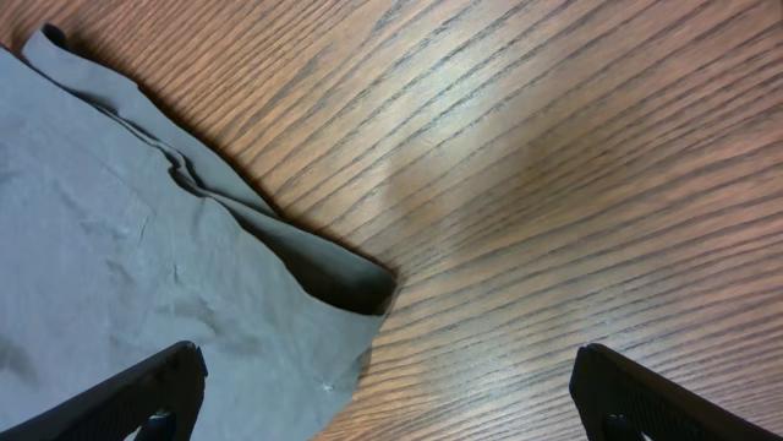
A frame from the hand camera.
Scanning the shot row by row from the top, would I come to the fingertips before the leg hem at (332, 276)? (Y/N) N
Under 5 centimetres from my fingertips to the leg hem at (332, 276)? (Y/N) N
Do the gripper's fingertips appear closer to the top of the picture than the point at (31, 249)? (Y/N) N
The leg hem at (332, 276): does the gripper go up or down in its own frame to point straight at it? down
